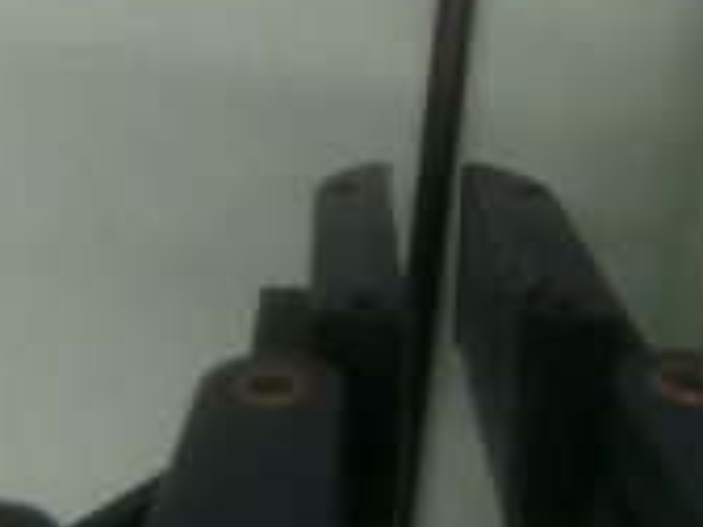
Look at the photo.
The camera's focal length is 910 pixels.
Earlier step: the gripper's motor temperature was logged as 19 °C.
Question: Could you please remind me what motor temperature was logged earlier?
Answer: 19 °C

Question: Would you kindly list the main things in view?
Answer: Gripper jaws, a thin dark rod, a pale surface

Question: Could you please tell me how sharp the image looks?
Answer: Blurry and rather dim

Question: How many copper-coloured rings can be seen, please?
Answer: There are two copper-coloured rings in view.

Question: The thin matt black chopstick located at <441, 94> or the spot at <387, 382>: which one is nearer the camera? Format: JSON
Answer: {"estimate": "spot at <387, 382>"}

